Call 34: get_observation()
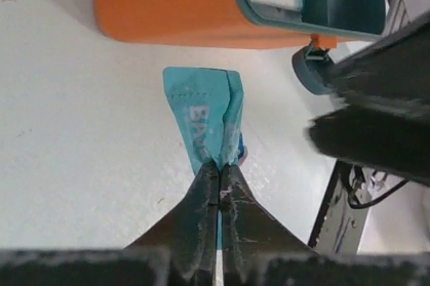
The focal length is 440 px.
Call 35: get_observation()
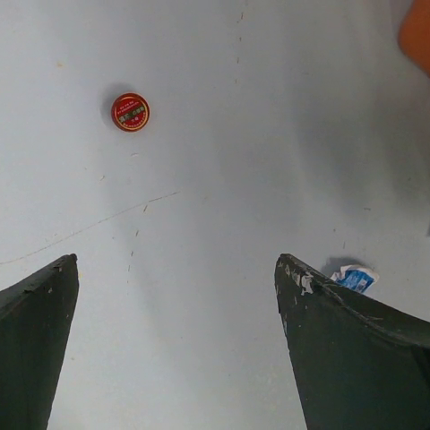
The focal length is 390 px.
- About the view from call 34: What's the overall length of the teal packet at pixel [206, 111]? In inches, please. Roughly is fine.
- about 1 inch
